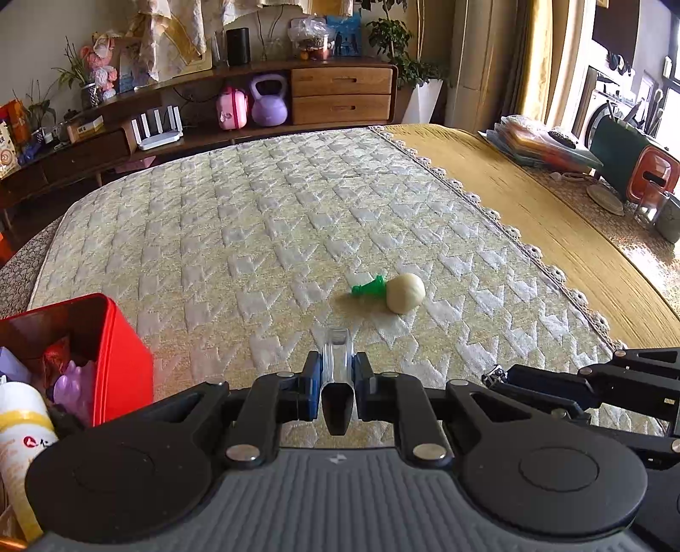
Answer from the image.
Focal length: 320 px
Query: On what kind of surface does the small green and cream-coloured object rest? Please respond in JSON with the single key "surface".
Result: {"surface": "pale quilted cover"}
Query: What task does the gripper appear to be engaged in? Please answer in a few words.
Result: Approaching a small object, apparently to pick it up
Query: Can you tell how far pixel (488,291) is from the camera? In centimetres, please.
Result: 24.8 cm.
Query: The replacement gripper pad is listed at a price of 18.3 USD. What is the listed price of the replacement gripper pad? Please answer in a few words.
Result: 18.3 USD
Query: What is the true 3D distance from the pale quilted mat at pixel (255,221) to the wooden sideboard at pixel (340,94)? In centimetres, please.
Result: 133.9 cm.
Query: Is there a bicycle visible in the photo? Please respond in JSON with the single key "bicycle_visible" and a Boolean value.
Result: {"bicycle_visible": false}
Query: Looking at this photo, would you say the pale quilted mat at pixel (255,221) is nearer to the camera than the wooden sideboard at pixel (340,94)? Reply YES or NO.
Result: YES.
